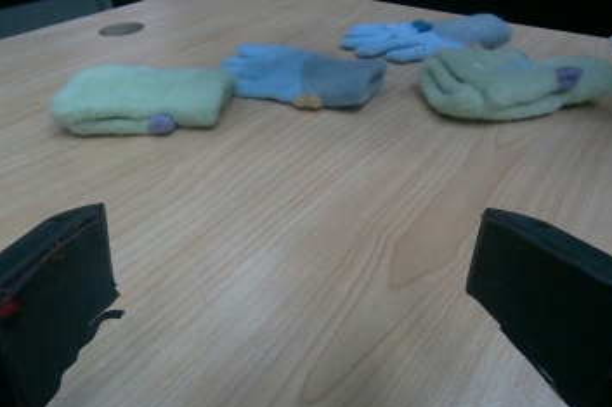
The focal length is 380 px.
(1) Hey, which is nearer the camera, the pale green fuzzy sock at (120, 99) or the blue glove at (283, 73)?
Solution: the pale green fuzzy sock
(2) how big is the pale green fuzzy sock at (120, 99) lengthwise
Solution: ~4.4 inches
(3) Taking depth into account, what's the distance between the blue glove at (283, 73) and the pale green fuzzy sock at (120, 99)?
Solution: ~4.7 inches
